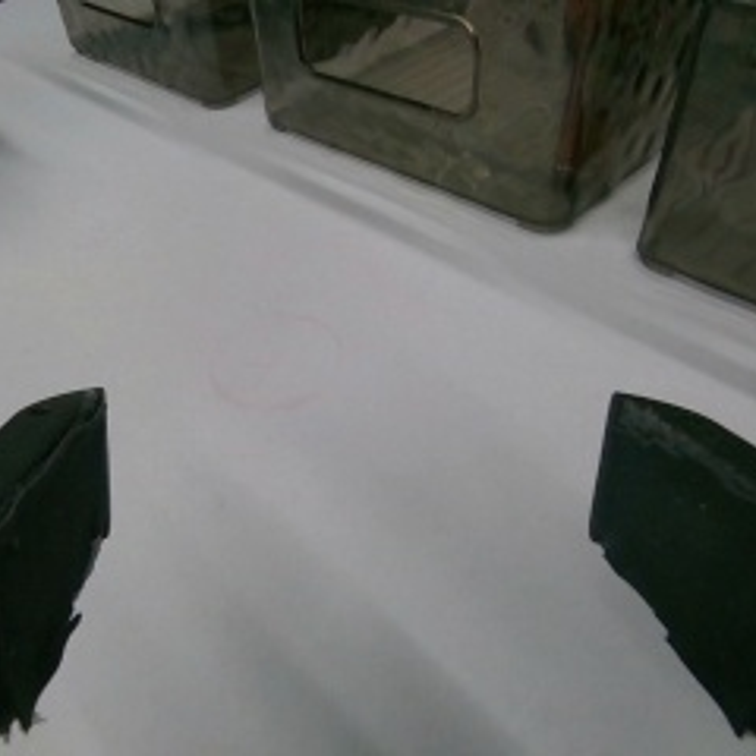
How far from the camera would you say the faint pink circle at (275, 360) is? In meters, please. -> Looks like 0.202 meters.
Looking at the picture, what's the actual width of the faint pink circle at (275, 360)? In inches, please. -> Best guess: 1.5 inches.
